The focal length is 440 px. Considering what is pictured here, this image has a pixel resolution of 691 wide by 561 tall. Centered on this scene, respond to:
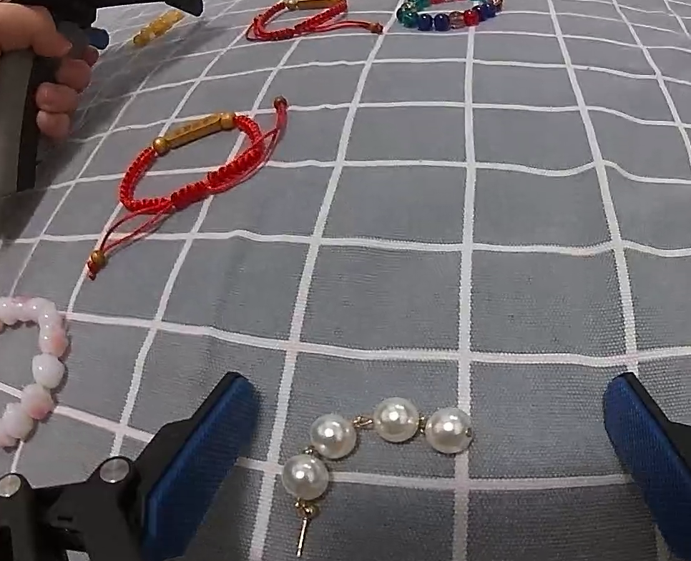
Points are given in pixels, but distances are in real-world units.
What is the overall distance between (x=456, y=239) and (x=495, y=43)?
0.134 meters

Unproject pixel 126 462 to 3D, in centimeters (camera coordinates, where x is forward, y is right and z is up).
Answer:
(7.5, -4.5, -3.5)

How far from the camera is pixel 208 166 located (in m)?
0.180

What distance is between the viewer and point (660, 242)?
0.119 metres

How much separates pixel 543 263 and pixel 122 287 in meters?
0.148

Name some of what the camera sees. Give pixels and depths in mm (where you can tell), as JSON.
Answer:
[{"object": "gold tube", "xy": [193, 133], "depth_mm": 191}, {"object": "pale pink chunky-bead bracelet", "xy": [12, 368]}, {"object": "multicoloured glass-bead bracelet", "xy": [448, 6]}, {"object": "small gold pin", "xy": [302, 532], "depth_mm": 96}]

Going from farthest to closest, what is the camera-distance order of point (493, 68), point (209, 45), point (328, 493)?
point (209, 45)
point (493, 68)
point (328, 493)

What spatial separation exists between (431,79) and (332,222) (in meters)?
0.092

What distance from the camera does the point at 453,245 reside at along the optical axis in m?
0.135

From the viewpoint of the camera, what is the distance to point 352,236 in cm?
14.4

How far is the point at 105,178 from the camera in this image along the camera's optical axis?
0.195 metres

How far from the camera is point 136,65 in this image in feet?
0.888

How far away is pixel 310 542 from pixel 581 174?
0.148 m

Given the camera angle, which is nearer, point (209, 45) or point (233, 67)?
point (233, 67)

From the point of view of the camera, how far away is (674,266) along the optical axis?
113 mm

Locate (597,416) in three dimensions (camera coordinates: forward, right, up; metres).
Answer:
(0.095, 0.063, -0.036)

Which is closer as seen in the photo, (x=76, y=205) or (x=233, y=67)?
(x=76, y=205)

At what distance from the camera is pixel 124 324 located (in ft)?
0.466
